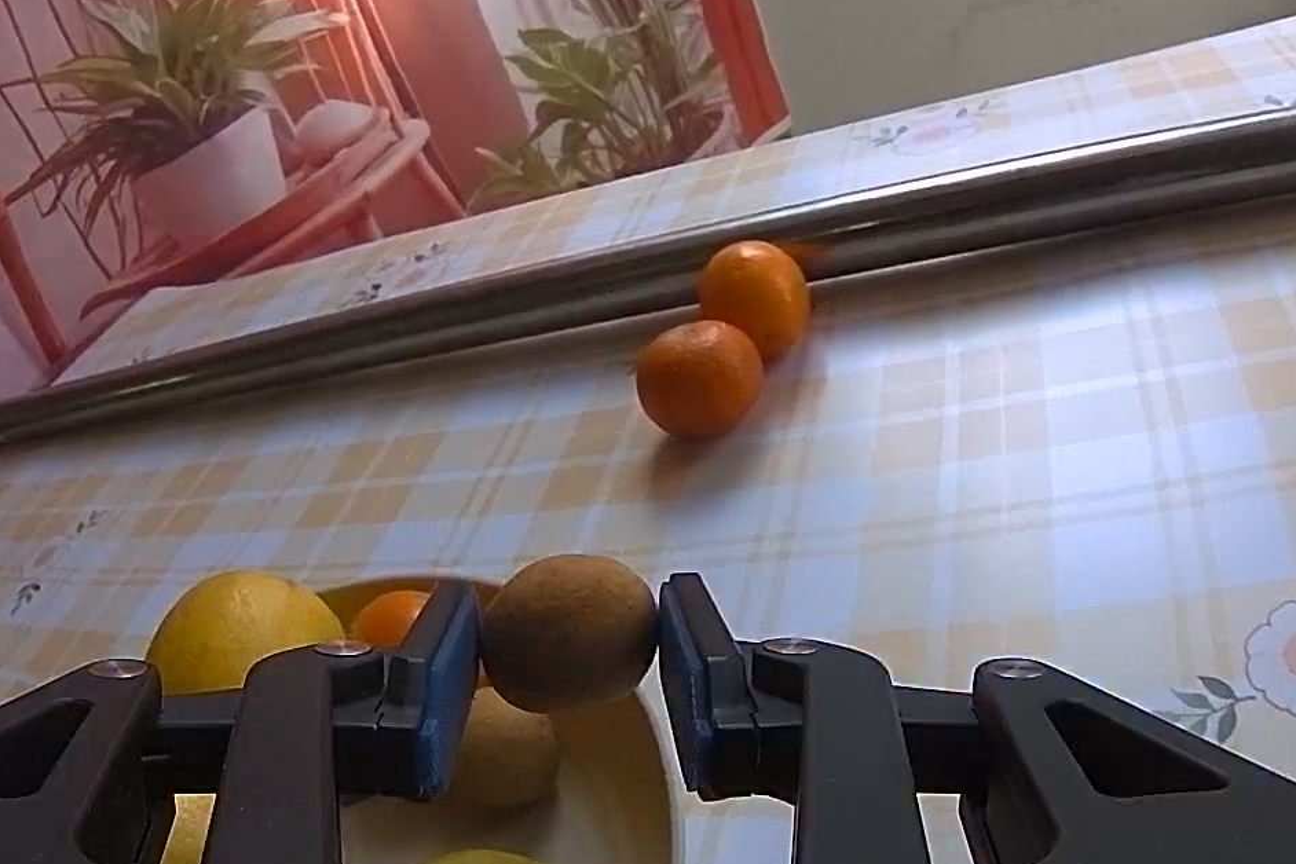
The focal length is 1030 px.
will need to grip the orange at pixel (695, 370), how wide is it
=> about 3.8 cm
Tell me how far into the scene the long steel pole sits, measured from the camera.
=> about 27.1 cm
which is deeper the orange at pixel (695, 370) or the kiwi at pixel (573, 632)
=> the orange
